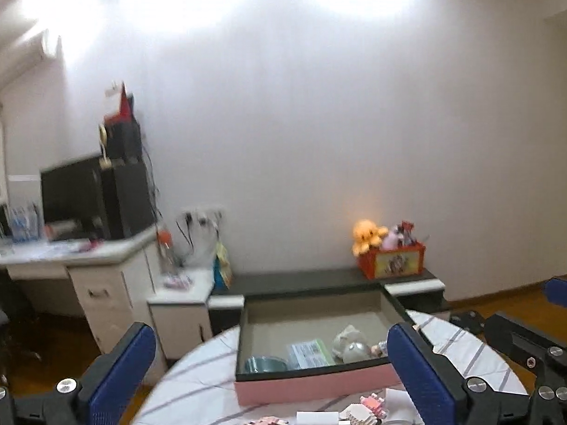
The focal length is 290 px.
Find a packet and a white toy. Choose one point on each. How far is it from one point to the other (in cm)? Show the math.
Packet: at (310, 352), depth ~ 39.3 cm
White toy: at (347, 335), depth ~ 39.8 cm
Difference across the image ~ 6.0 cm
Depth difference = 39.8 - 39.3 = 0.5 cm
Straight-line distance = sqrt(difference across the image**2 + depth difference**2) = sqrt(6.0**2 + 0.5**2) = 6.0 cm
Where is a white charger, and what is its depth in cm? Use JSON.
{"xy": [315, 424], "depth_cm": 26.9}
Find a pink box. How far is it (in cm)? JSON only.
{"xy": [313, 385], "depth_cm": 33.4}
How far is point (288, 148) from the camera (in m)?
1.424
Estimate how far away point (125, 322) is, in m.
1.127
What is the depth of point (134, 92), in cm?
135.3
